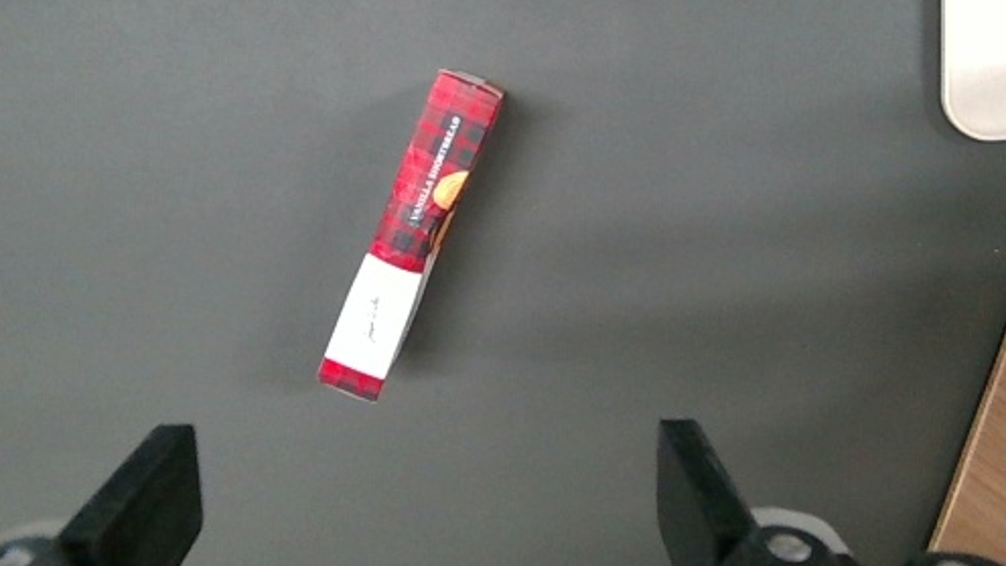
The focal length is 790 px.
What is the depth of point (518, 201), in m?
0.561
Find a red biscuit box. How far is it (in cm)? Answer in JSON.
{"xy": [416, 232], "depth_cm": 48.3}
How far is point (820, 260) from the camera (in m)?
0.558
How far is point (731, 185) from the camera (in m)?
0.553
